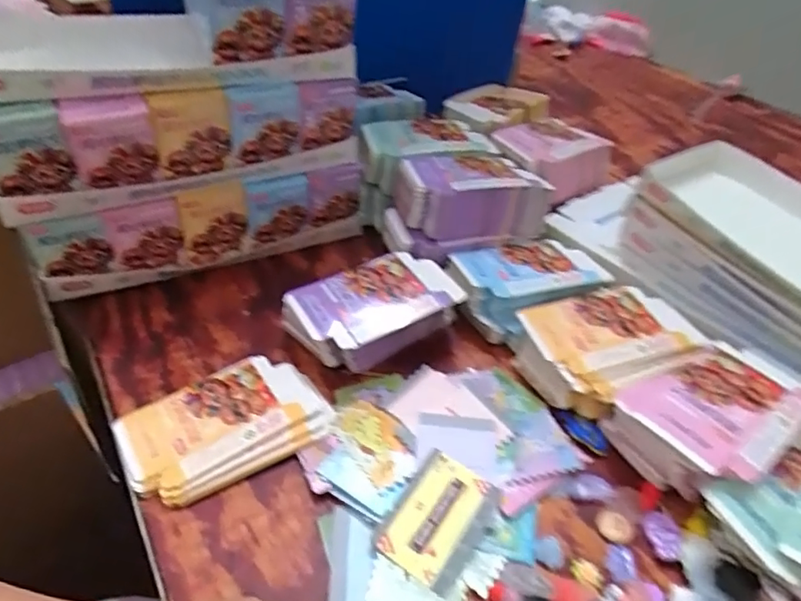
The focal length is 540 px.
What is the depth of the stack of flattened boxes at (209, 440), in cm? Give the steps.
Opposite edges: (124, 476), (316, 387)
Actual span: about 17.3 cm
Span in pixels = sqrt((316 - 124)^2 + (476 - 387)^2) = 212 px
Depth = focal length * actual span / span in pixels = 540 * 17.3 / 212 = 44.1 cm
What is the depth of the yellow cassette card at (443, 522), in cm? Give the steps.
Opposite edges: (475, 473), (404, 574)
Actual span: about 9.0 cm
Span in pixels = sqrt((475 - 404)^2 + (574 - 473)^2) = 123 px
Depth = focal length * actual span / span in pixels = 540 * 9.0 / 123 = 39.5 cm
